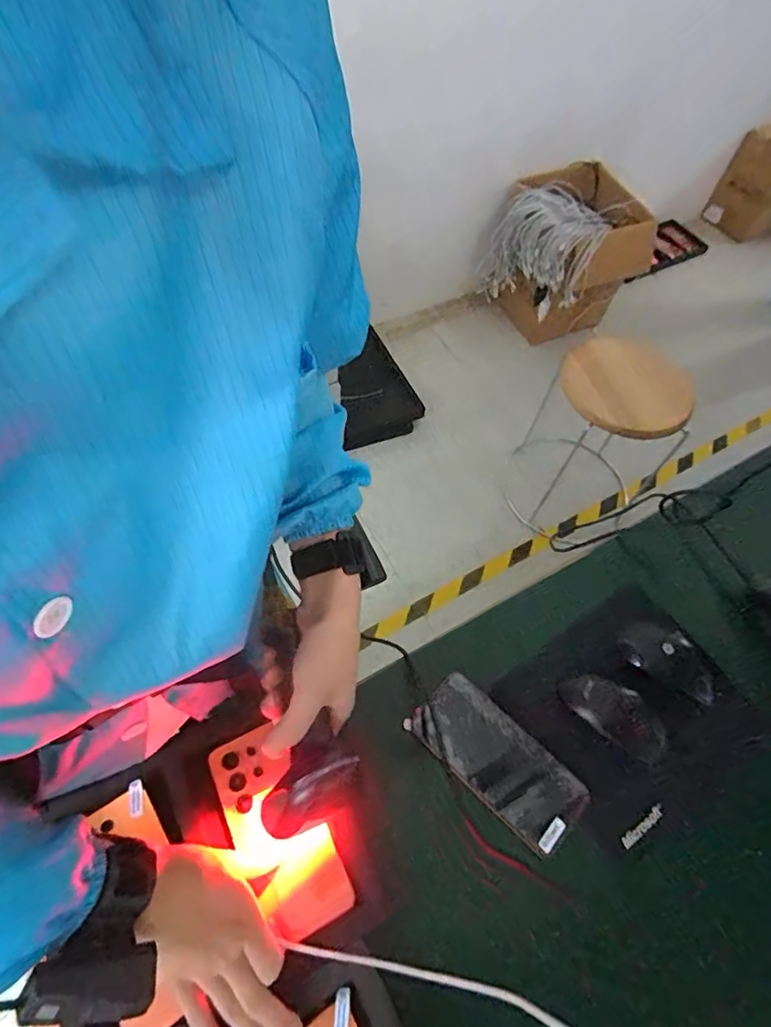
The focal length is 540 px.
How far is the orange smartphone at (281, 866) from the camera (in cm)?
48.7
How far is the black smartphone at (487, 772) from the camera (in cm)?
53.4
